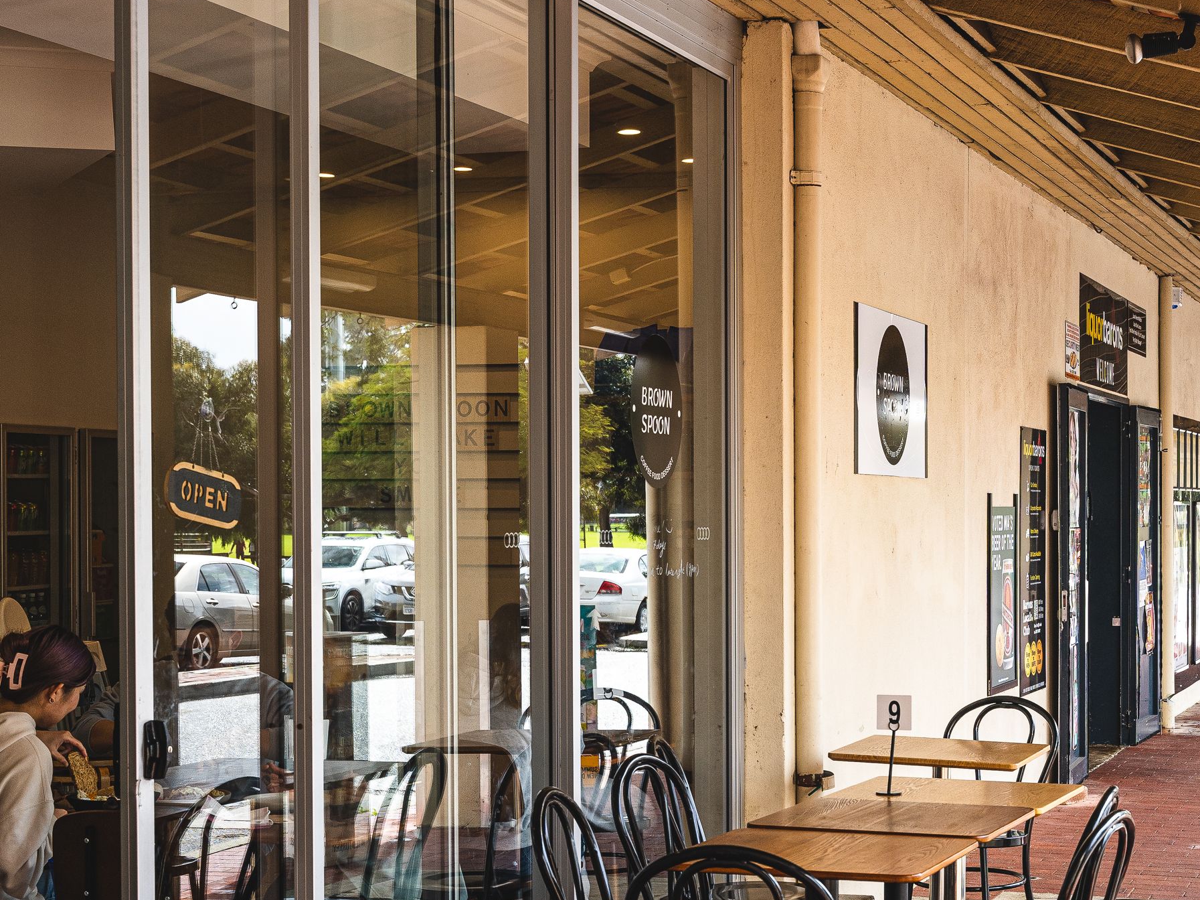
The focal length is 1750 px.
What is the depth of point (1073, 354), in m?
11.289
